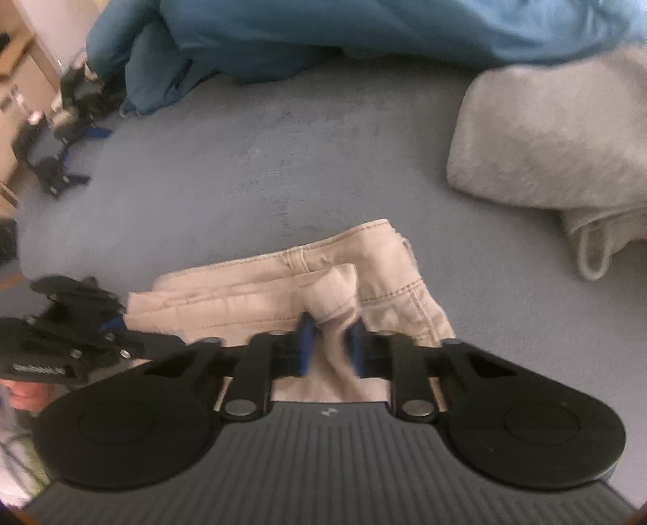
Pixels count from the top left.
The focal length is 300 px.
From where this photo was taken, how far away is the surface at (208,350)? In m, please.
0.080
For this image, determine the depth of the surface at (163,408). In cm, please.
5.4
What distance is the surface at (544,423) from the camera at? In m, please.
0.045
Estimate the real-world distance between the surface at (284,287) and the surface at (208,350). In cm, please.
8.0
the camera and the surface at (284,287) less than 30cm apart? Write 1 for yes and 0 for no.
1
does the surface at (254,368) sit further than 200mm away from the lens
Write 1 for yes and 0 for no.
0
